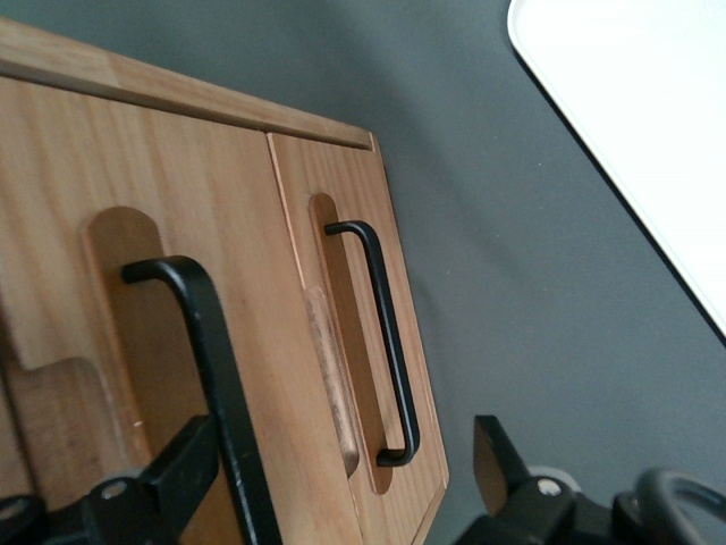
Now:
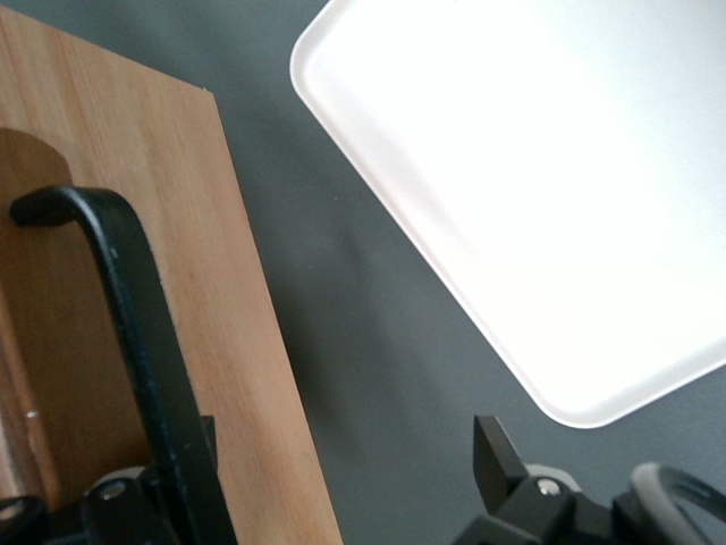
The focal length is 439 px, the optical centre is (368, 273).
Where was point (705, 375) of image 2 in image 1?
out of view
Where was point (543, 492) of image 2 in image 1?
on the gripper
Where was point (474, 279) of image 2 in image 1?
[707, 261]
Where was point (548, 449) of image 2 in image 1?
out of view
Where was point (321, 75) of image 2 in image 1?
[543, 24]
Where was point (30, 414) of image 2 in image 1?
moved
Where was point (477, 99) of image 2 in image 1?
out of view
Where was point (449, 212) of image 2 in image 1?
[687, 186]
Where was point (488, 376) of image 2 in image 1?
[706, 366]
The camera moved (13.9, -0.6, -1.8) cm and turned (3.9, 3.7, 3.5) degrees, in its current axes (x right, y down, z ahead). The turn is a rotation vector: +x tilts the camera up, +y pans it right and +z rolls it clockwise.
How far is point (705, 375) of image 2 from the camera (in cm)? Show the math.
Same point in image 1: out of view, so can't triangulate
Depth ≈ 29.8 cm
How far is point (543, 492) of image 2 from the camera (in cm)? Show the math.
Same point in image 1: it moves with the camera, so can't triangulate
Depth ≈ 9.3 cm
